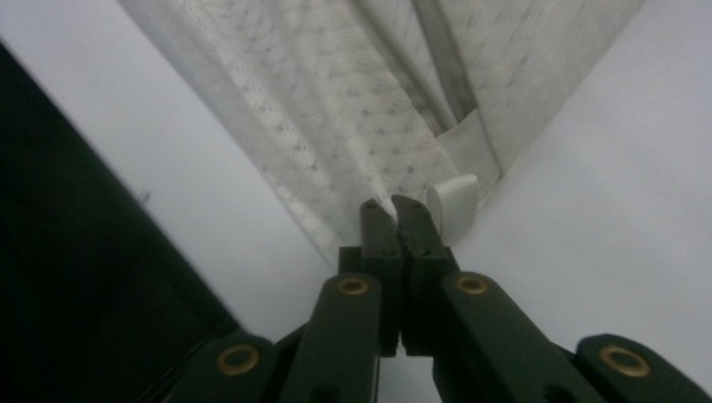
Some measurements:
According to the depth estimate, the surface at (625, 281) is five inches from the camera.
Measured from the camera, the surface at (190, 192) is five inches away.
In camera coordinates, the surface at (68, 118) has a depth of five inches.
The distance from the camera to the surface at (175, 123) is five inches.
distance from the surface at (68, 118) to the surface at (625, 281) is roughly eight inches
